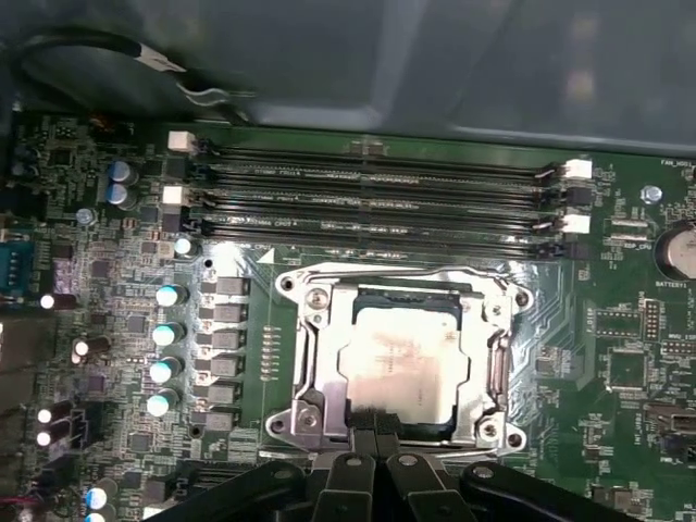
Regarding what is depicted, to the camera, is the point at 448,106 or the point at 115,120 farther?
the point at 115,120

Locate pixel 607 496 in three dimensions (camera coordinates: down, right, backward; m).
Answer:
(0.094, 0.106, -0.174)

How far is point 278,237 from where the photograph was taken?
0.173 metres

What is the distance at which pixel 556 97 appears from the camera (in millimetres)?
141

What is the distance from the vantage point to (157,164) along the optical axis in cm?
17.6

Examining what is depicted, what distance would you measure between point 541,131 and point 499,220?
3.8 cm

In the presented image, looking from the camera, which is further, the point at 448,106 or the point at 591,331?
the point at 591,331

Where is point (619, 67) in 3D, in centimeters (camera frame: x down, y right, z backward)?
(-5.6, 7.7, -12.1)

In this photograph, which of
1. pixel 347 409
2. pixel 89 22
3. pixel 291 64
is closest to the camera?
pixel 89 22

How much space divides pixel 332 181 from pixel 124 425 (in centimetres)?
12.9

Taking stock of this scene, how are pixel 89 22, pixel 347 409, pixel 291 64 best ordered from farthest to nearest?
pixel 347 409 > pixel 291 64 > pixel 89 22

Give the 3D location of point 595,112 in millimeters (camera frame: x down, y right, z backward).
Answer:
(-55, 88, -151)

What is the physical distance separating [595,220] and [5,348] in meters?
0.229

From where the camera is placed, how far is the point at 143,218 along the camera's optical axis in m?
0.175

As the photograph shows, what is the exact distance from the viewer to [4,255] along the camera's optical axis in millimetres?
164

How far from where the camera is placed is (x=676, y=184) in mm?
180

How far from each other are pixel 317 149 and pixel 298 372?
0.090 m

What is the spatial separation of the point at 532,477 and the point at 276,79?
0.143 metres

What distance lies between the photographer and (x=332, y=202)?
17.6cm

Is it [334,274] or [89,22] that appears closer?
[89,22]

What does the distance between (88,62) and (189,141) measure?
0.126 ft

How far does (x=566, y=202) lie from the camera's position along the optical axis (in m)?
0.164

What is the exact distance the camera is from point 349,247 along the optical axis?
175 mm
